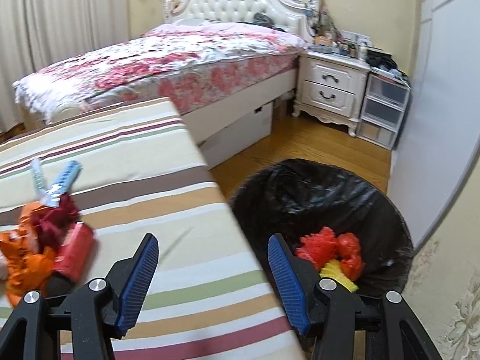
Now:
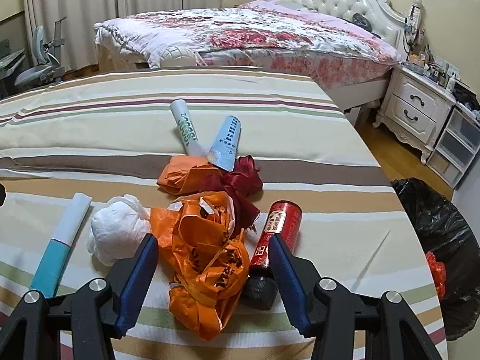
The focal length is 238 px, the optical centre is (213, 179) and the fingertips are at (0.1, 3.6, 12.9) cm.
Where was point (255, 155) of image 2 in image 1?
[84, 188]
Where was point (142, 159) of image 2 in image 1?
[16, 211]
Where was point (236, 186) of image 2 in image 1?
[49, 218]
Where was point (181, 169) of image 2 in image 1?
[26, 213]
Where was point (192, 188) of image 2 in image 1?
[30, 226]
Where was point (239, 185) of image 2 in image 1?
[52, 217]
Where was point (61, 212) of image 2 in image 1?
out of view
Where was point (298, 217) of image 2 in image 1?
[87, 234]
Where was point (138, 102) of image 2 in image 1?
[20, 165]
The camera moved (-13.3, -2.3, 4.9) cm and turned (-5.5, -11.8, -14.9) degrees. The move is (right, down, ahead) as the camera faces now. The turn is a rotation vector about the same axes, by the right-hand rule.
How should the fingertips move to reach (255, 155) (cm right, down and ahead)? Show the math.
Match in image 1: (84, 188)
Lens distortion: too large to triangulate
Estimated depth: about 22.2 cm
Right of the camera = (x - centre x) * depth / focal length = (255 - 213) * 22.2 / 238 = 3.9 cm
Down from the camera = (y - centre y) * depth / focal length = (155 - 179) * 22.2 / 238 = -2.2 cm
Offset = (right, down, depth) - fingertips = (3.9, -2.2, 22.2) - (0.1, 3.6, 12.9) = (3.8, -5.8, 9.3) cm
Between the fingers? no
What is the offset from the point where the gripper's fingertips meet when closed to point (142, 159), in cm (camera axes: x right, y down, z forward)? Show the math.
Match in image 1: (16, 211)
Lens distortion: too large to triangulate
Estimated depth: about 21.7 cm
Right of the camera: about -6.8 cm
Down from the camera: about -1.9 cm
Offset = (right, down, depth) - fingertips = (-6.8, -1.9, 21.7) - (0.1, 3.6, 12.9) = (-6.9, -5.5, 8.8) cm
Between the fingers? no
